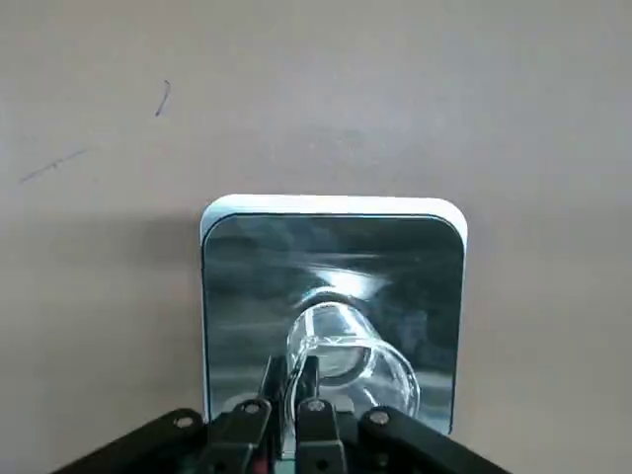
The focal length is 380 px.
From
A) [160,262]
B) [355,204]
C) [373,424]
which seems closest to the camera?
[373,424]

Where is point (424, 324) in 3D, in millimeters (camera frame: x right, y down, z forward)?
(59, 47, 210)

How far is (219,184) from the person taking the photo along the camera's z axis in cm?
22.3

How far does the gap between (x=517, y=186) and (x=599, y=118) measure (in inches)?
2.38

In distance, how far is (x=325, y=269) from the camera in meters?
0.20

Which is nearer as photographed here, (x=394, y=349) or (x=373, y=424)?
(x=373, y=424)

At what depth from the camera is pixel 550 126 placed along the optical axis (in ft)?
0.73

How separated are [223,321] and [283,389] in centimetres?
9.1

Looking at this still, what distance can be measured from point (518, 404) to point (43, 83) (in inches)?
13.62

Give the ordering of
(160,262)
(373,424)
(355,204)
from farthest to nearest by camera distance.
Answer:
(160,262) → (355,204) → (373,424)

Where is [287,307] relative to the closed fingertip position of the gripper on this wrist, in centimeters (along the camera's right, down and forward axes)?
(-0.7, -1.7, 5.2)

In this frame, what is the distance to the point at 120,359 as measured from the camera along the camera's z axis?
236 mm

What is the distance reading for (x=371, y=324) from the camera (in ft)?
0.68

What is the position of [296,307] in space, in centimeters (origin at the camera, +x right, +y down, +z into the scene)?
(-1.1, 3.7, 20.8)

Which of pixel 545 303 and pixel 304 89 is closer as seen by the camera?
pixel 304 89

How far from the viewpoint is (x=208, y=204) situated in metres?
0.22

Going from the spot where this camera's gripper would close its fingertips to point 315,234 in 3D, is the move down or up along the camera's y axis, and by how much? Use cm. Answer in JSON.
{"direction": "up", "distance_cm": 5.7}

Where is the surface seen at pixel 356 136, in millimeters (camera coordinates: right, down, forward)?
(23, -59, 220)

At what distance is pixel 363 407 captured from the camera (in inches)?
8.38

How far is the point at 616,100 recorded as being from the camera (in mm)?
220

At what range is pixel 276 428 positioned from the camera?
11.5 cm

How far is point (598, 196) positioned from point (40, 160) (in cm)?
32.9

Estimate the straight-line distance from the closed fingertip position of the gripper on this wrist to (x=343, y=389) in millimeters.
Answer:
62

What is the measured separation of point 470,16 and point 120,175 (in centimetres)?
21.8

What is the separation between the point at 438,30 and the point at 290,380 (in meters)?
0.20

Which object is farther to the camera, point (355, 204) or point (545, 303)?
point (545, 303)

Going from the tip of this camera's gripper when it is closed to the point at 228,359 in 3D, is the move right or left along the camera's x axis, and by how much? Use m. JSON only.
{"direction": "left", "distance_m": 0.041}
